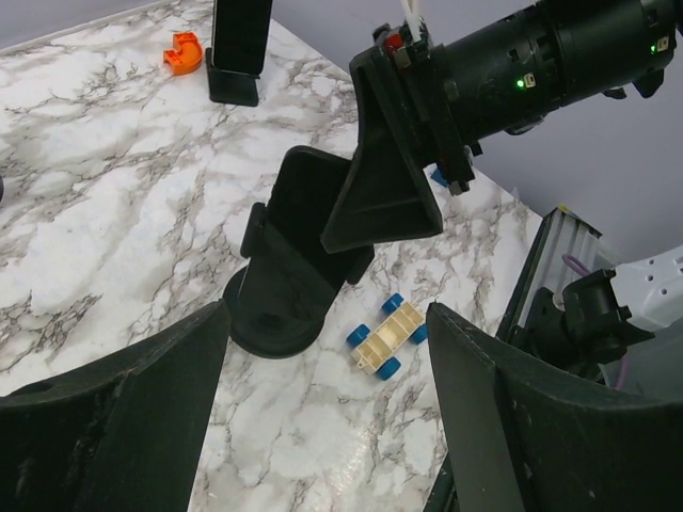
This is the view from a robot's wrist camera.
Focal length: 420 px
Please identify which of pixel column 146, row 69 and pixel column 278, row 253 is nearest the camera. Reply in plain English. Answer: Looking at pixel column 146, row 69 and pixel column 278, row 253, the camera sits closer to pixel column 278, row 253.
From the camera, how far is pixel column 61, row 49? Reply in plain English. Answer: Measured from the camera, pixel column 61, row 49 is 21.4 in away.
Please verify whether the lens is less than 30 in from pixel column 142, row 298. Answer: Yep
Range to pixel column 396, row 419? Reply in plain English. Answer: From the viewpoint of this photo, pixel column 396, row 419 is 17.4 in away.
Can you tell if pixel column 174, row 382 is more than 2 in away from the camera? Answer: Yep
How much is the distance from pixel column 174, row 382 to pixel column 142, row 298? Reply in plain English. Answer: Taking depth into account, pixel column 174, row 382 and pixel column 142, row 298 are 13.8 in apart.
